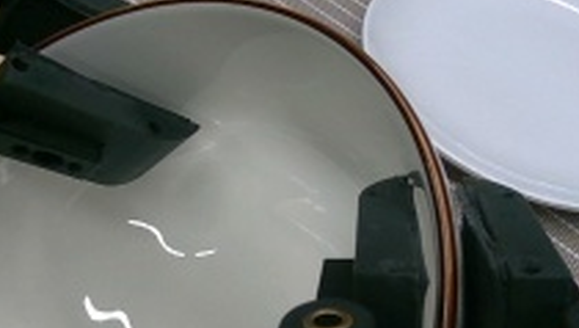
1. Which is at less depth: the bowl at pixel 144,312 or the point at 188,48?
point at 188,48
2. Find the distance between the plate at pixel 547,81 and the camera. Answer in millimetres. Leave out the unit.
318
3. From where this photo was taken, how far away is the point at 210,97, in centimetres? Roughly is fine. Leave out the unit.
13
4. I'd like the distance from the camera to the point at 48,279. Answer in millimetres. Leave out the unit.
151
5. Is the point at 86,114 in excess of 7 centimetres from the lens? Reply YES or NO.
YES.
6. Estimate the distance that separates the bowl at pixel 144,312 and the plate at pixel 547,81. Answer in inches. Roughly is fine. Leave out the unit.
10
